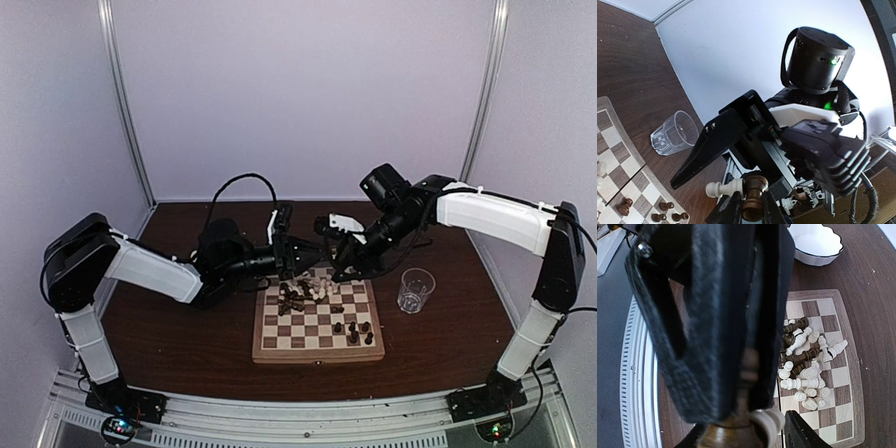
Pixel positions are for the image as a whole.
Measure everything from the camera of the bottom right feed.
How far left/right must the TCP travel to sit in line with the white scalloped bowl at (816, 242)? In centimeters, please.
Estimate: 16.5 cm right.
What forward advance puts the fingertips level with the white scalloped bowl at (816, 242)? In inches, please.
Approx. 12.7 in.
